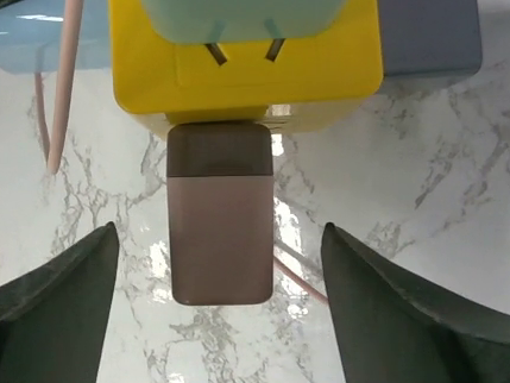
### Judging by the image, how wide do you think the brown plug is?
About 2.6 cm, judging by the image.

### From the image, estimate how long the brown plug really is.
About 4.6 cm.

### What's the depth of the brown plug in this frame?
Its depth is about 11.5 cm.

